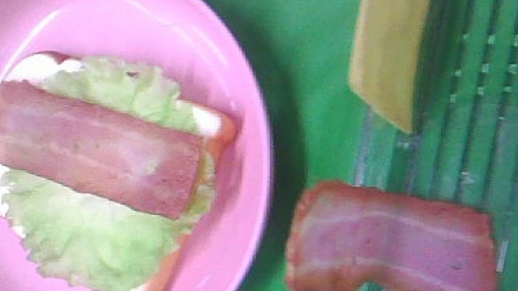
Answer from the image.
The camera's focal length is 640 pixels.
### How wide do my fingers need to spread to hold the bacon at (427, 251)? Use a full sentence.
Side to side, the width of the bacon at (427, 251) is about 4.3 centimeters.

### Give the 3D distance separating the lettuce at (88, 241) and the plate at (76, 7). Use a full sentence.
Between the lettuce at (88, 241) and the plate at (76, 7), the distance is 12.9 centimeters.

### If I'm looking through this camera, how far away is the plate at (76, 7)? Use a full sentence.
In camera coordinates, the plate at (76, 7) has a depth of 35.0 centimeters.

